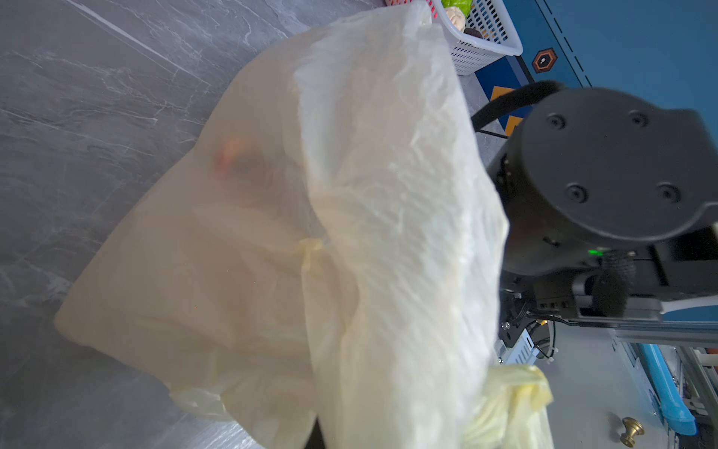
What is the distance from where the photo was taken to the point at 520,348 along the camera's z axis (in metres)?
0.417

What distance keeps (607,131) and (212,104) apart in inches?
12.62

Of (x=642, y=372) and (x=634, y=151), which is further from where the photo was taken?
(x=642, y=372)

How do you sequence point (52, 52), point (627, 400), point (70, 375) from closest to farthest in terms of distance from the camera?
1. point (70, 375)
2. point (52, 52)
3. point (627, 400)

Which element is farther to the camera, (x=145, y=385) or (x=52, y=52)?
(x=52, y=52)

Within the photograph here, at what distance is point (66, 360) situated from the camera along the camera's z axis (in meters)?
0.178

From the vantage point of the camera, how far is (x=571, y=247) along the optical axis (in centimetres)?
8.3

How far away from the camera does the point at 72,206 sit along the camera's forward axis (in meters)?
0.201

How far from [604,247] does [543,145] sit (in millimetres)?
35

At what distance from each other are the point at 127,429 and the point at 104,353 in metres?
0.054

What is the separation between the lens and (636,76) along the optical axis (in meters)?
0.482

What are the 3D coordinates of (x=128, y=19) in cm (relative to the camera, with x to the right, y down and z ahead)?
(-23.0, -19.5, 26.0)

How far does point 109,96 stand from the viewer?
0.233 metres

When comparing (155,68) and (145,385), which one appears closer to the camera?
(145,385)

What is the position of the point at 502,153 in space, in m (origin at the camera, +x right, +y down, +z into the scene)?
(0.059, -0.024, 0.098)

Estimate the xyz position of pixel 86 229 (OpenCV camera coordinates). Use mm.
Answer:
(-211, 7, 201)

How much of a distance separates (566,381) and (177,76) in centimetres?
73.8

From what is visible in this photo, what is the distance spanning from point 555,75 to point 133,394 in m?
0.840

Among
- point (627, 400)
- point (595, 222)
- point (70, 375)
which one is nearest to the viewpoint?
point (595, 222)

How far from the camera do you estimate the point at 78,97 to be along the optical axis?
0.222 m

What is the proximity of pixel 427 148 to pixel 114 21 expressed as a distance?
14.49 inches

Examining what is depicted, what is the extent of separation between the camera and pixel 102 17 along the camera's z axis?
249 millimetres

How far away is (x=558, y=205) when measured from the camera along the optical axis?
0.078m
